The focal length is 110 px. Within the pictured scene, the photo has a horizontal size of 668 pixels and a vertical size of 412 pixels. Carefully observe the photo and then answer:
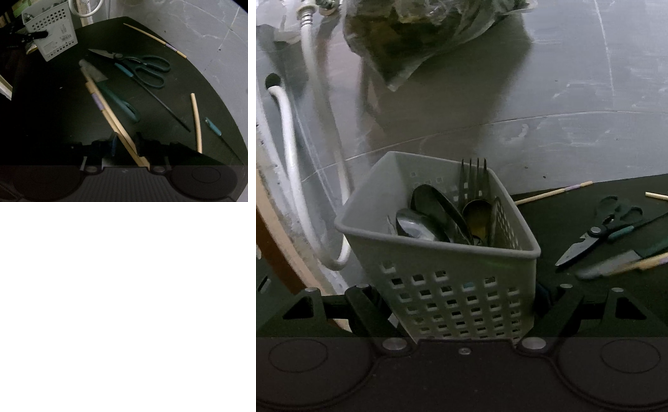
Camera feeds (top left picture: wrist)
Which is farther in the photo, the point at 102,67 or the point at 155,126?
the point at 102,67

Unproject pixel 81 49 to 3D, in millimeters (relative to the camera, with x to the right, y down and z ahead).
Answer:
(-127, -166, 283)

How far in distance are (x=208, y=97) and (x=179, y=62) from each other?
12.3 centimetres

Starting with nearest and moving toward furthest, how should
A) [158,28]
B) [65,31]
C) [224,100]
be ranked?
1. [224,100]
2. [65,31]
3. [158,28]

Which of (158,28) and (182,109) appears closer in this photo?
(182,109)

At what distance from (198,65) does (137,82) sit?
152 millimetres

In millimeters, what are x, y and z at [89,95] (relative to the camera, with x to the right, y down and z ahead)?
(-74, -25, 228)

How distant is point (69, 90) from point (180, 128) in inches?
9.70

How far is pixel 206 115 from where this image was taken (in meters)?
0.23

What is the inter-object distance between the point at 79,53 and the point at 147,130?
0.26 meters

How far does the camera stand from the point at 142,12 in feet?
0.89

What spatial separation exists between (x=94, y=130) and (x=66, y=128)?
55 millimetres

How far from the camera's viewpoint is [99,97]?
0.727ft

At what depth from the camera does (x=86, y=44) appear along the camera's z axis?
0.29m

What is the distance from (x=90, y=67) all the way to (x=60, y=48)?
0.404 feet

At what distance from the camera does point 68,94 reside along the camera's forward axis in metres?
0.23

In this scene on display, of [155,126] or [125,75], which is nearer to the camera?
[155,126]

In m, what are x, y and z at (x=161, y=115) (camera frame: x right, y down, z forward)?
(0.072, 0.016, 0.222)

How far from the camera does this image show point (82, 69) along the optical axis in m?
0.25

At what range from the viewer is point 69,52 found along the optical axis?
0.906ft

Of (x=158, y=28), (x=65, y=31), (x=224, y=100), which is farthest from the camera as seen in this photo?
(x=158, y=28)

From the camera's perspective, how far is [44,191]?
3.2cm

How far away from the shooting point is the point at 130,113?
0.21 meters
